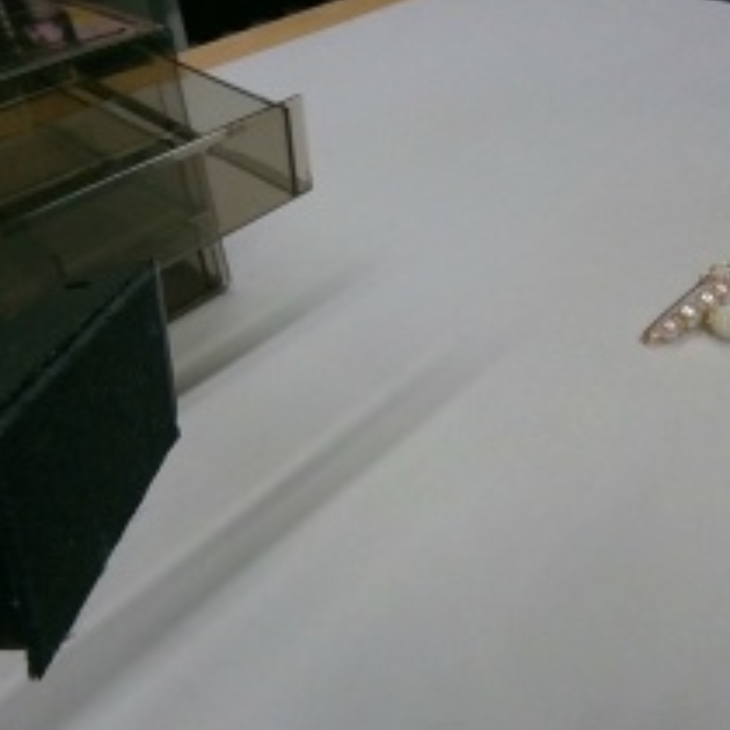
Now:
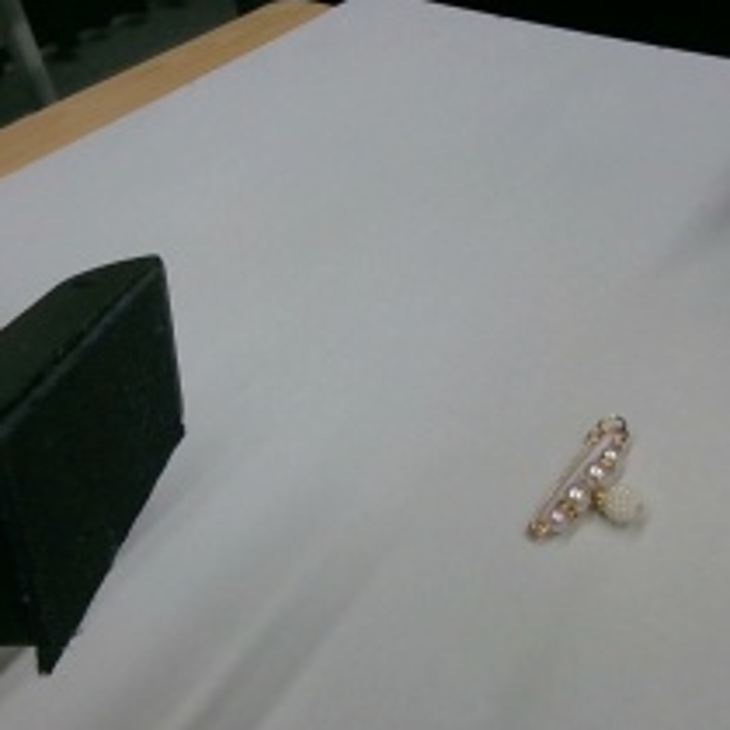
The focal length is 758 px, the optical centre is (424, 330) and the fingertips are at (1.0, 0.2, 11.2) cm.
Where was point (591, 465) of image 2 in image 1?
[702, 293]
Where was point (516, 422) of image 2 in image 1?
[634, 263]
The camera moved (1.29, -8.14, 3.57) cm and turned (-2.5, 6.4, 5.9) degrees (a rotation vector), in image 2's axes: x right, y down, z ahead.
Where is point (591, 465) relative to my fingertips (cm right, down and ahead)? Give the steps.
Same point in image 1: (702, 293)
Lens distortion: small
Without the rotation = (702, 293) rotated by (2.5, -6.4, -5.9) degrees = (604, 238)
Shift in y = 238 - 465 = -227 px
Pixels from centre = 238 - 330 = -92 px
Depth = (focal length · move down - pixels from centre · move ahead) / shift = (758 · (-8.14) - (-92) · 3.57) / (-227) = (-6170.12 - (-328.44)) / (-227) = -5841.68 / (-227) = 25.7 cm
Right of the camera = (x - centre x) · depth / focal length = (591 - 424) · 25.7 / 758 = 5.7 cm
Down from the camera = (y - centre y) · depth / focal length = (465 - 330) · 25.7 / 758 = 4.6 cm
From the fingertips = (right, down, depth) - fingertips = (5.7, 4.6, 25.7) - (1.0, 0.2, 11.2) = (4.7, 4.4, 14.5) cm
Would the fingertips close on that exact spot? no
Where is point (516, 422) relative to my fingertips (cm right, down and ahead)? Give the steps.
Same point in image 1: (634, 263)
Lens distortion: small
Without the rotation = (634, 263) rotated by (2.5, -6.4, -5.9) degrees = (537, 215)
Shift in y = 215 - 422 = -207 px
Pixels from centre = 215 - 330 = -115 px
Depth = (focal length · move down - pixels from centre · move ahead) / shift = (758 · (-8.14) - (-115) · 3.57) / (-207) = (-6170.12 - (-410.55)) / (-207) = -5759.57 / (-207) = 27.8 cm
Right of the camera = (x - centre x) · depth / focal length = (516 - 424) · 27.8 / 758 = 3.4 cm
Down from the camera = (y - centre y) · depth / focal length = (422 - 330) · 27.8 / 758 = 3.4 cm
From the fingertips = (right, down, depth) - fingertips = (3.4, 3.4, 27.8) - (1.0, 0.2, 11.2) = (2.4, 3.2, 16.6) cm
Would the fingertips close on that exact spot? no
